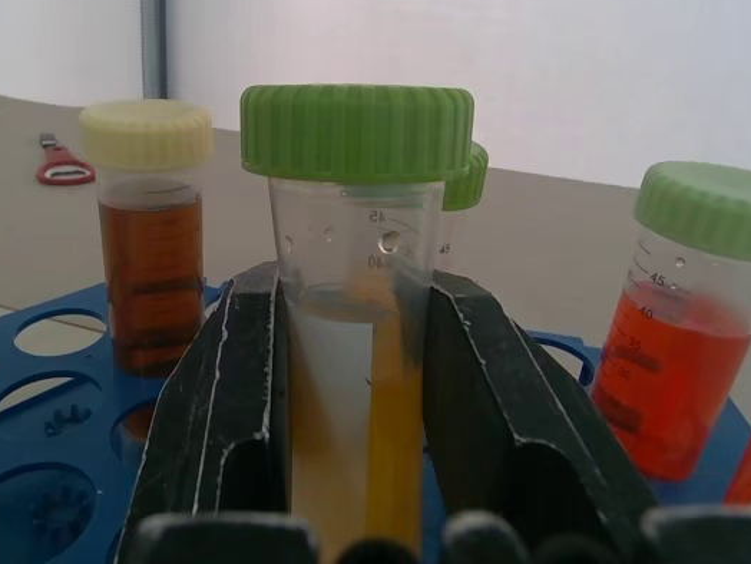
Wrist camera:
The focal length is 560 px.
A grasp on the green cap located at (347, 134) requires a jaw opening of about 0.012 m.
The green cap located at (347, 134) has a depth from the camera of 0.067 m.
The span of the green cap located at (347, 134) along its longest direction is 0.030 m.
